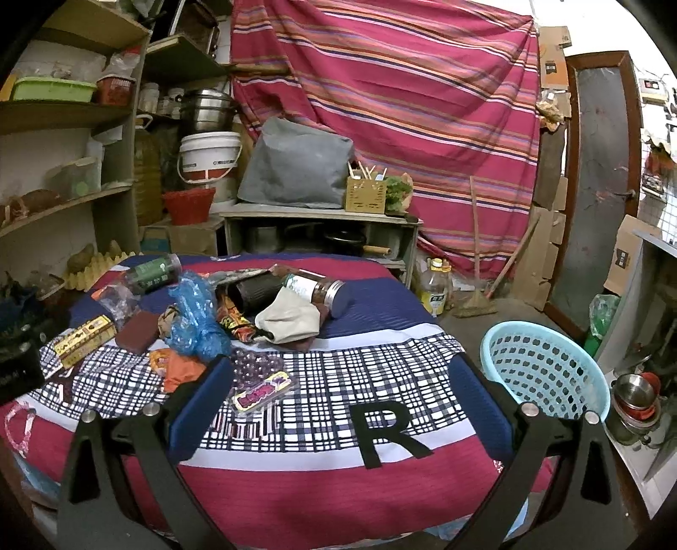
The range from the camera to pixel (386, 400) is 25.5 centimeters.
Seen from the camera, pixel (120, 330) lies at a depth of 30.0 centimeters.
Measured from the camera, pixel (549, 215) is 131.0 centimeters away.
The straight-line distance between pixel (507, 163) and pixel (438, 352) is 153.8 centimeters.
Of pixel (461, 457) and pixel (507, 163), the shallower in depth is pixel (461, 457).
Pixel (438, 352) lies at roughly 31.4 centimeters from the camera.
